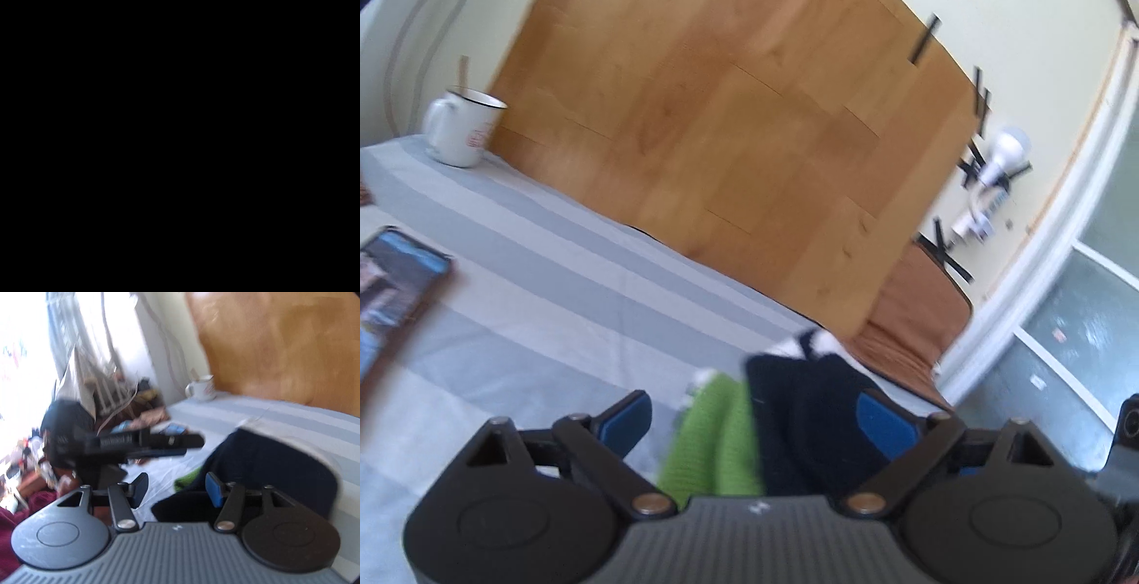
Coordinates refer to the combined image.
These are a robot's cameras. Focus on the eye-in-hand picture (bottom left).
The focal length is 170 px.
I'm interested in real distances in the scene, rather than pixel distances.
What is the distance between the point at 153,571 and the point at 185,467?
29.0 cm

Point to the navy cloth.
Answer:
(270,467)

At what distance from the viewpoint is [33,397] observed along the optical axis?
1441 millimetres

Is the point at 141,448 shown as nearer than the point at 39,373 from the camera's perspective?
Yes

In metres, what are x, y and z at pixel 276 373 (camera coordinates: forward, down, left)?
(0.459, -0.208, -0.335)

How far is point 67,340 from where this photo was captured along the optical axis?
160.0 centimetres

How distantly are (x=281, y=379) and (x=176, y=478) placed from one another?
1.519 ft

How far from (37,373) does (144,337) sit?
174.1 centimetres

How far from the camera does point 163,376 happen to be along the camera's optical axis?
810 mm

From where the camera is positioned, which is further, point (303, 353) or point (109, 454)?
point (303, 353)

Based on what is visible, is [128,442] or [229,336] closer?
[128,442]

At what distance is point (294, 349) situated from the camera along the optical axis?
0.36 metres

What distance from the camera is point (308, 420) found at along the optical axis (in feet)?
1.03

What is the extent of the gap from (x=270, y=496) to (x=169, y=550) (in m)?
0.06

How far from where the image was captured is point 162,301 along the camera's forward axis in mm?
645

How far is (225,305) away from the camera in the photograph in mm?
438

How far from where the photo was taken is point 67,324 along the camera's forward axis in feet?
5.06

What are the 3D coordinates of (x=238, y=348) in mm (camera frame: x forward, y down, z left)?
(521, -316, -232)
